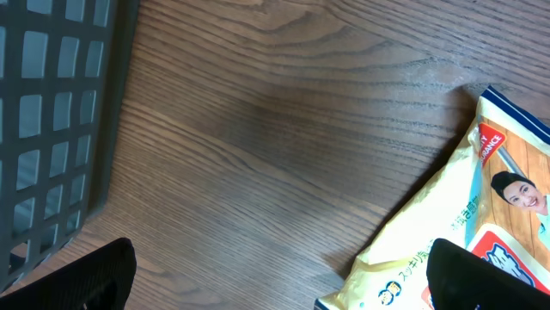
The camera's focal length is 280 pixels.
From the end effector fingertips to the snack bag at <478, 207> it is 16.3 cm.
